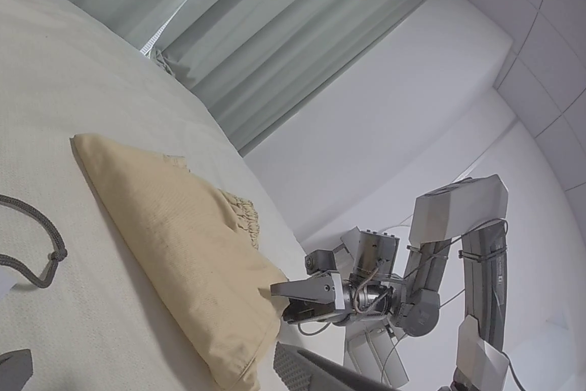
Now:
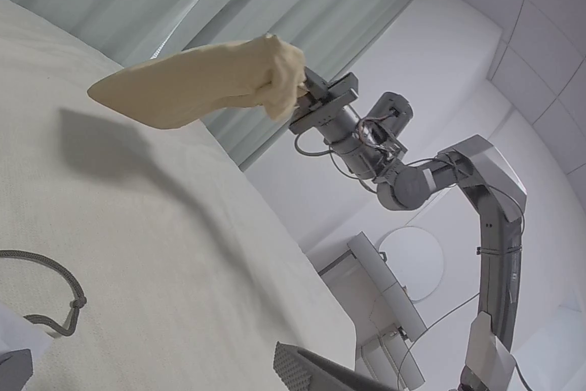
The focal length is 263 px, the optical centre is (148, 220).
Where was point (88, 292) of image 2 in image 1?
[70, 246]
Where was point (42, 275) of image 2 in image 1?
[19, 222]
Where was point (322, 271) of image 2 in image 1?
[314, 260]
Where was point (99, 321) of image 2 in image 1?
[79, 279]
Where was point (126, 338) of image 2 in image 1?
[109, 299]
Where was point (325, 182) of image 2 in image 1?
[323, 174]
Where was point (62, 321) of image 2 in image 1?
[38, 272]
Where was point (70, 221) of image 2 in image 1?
[56, 171]
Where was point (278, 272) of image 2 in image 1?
[273, 254]
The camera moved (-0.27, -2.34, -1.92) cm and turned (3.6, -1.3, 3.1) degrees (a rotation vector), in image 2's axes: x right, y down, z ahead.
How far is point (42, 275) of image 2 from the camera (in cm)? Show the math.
Same point in image 1: (19, 222)
Lens distortion: too large to triangulate
Depth ≈ 17.7 cm
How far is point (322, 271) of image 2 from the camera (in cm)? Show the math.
Same point in image 1: (314, 260)
Lens distortion: too large to triangulate
Depth ≈ 211.2 cm
